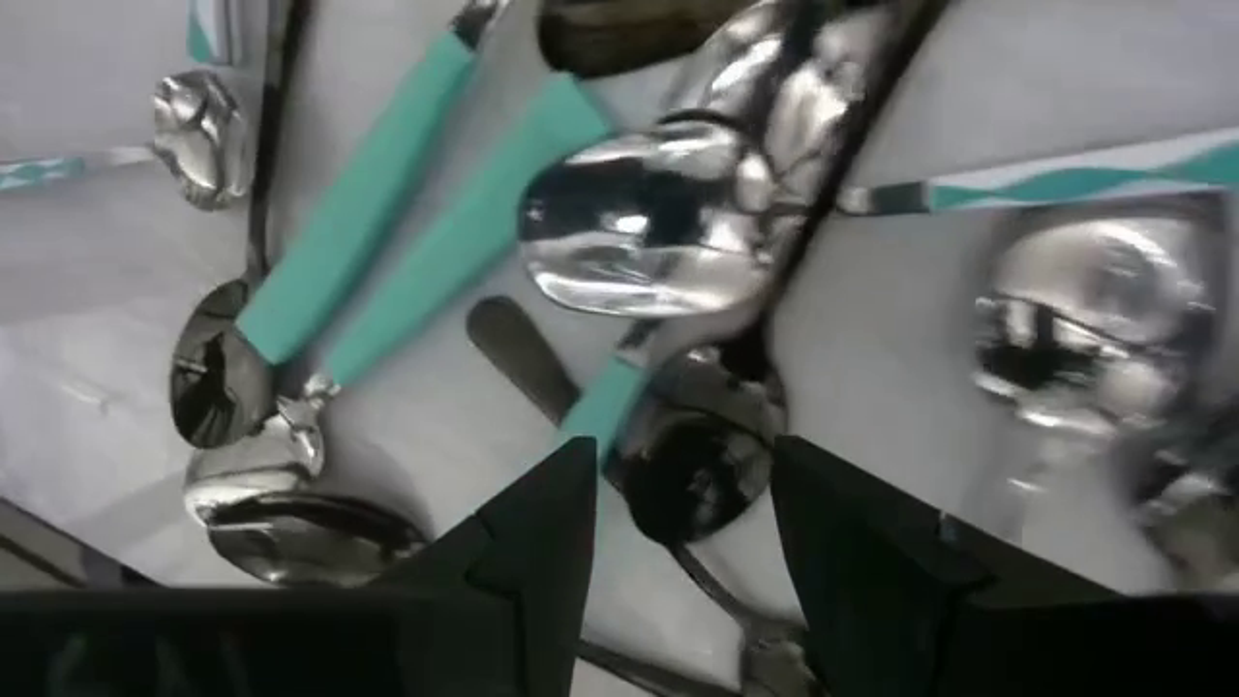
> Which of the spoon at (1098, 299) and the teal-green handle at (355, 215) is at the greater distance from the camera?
teal-green handle
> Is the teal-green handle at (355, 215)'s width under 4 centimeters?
Yep
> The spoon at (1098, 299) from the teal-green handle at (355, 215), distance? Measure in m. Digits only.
0.166
